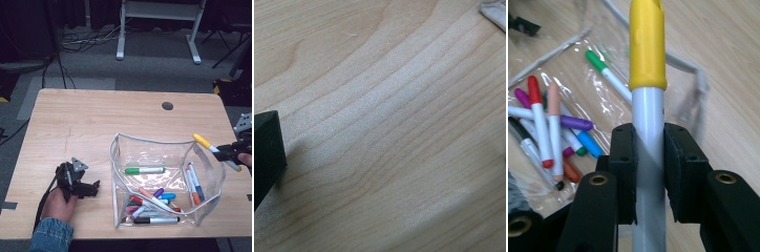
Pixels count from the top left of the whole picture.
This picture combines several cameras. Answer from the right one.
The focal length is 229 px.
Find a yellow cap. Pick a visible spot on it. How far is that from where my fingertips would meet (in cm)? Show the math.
Where the fingertips would meet: at (646, 139), depth ≈ 11.2 cm
Yellow cap: at (646, 47), depth ≈ 11.2 cm
Forward = object depth - fingertip depth = 11.2 - 11.2 = 0.0 cm
Right of the fingertips ≈ 0.0 cm
Down from the fingertips ≈ -4.5 cm
Total distance = sqrt(forward^2 + right^2 + down^2) = sqrt(0.0^2 + 0.0^2 + (-4.5)^2) = 4.5 cm
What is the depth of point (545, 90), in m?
0.364
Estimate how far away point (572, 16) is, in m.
0.406
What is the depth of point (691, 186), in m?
0.076
